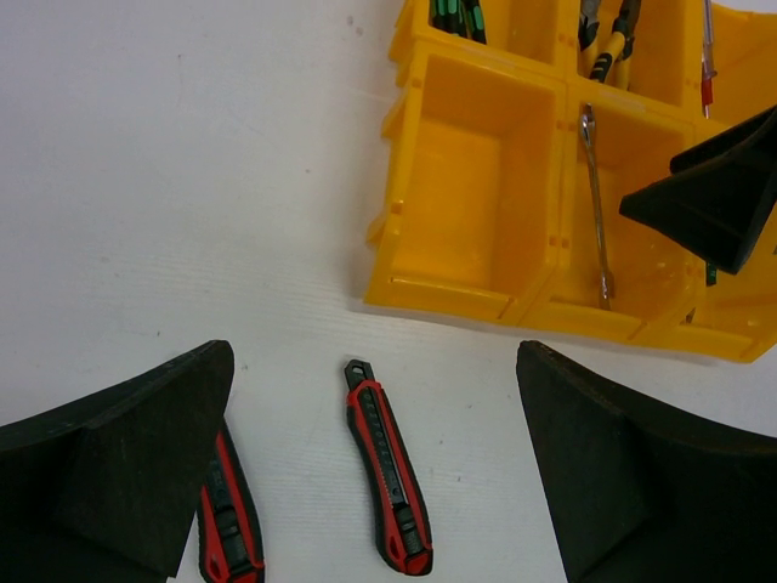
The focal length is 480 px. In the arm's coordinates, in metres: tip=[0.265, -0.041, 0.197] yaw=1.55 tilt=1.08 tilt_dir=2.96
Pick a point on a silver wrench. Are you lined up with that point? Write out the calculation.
Silver wrench: at (596, 201)
Where the gripper would land, going straight down: (304, 366)
Offset right in the image ≈ 0.249 m
Offset up in the image ≈ 0.144 m
Image right, in the arm's axes = (cos(yaw), sin(yaw)) = (cos(1.55), sin(1.55)) = (0.021, 1.000)
Image up, in the arm's axes = (-sin(yaw), cos(yaw)) = (-1.000, 0.021)
Move = offset right · image right + offset up · image up = 0.249 · (0.021, 1.000) + 0.144 · (-1.000, 0.021) = (-0.139, 0.252) m
Goal = tip + move = (0.265, -0.041) + (-0.139, 0.252) = (0.126, 0.211) m
Length of the move = √((-0.139)² + 0.252²) = 0.288 m
Lined up (within 0.02 m)? 0.288 ≥ 0.02, so no
